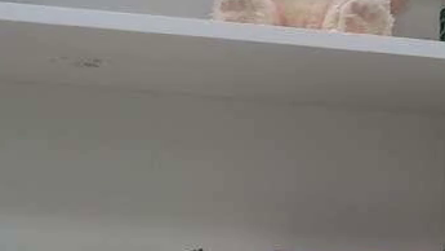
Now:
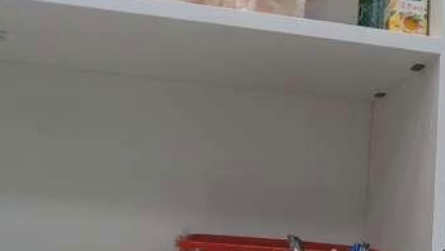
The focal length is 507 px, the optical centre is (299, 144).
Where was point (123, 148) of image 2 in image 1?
[205, 168]
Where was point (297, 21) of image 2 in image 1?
[386, 39]
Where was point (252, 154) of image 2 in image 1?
[332, 171]
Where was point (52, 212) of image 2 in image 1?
[140, 233]
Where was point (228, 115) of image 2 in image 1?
[307, 133]
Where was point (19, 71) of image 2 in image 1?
[106, 96]
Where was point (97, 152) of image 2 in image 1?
[181, 172]
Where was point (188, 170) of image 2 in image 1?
[270, 188]
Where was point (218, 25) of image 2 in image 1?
[311, 47]
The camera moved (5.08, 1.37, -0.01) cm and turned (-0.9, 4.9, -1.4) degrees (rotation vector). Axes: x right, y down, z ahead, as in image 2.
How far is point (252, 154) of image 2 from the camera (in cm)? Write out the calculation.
In image 1: (332, 171)
Lens distortion: small
Corrected for the turn = (332, 171) rotated by (0.9, -4.9, 1.4) degrees = (288, 163)
Parallax in x = 288 - 252 = 36 px
Pixels from centre = 288 - 299 = -11 px
Depth = (focal length × move right - pixels from centre × move ahead) / parallax = (507 × 5.08 - (-11) × (-0.01)) / 36 = (2575.56 - 0.11) / 36 = 2575.45 / 36 = 71.5 cm
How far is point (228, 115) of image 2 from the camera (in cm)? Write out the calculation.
In image 1: (307, 133)
Lens distortion: small
Corrected for the turn = (307, 133) rotated by (0.9, -4.9, 1.4) degrees = (264, 125)
Parallax in x = 264 - 228 = 36 px
Pixels from centre = 264 - 299 = -35 px
Depth = (focal length × move right - pixels from centre × move ahead) / parallax = (507 × 5.08 - (-35) × (-0.01)) / 36 = (2575.56 - 0.35) / 36 = 2575.21 / 36 = 71.5 cm
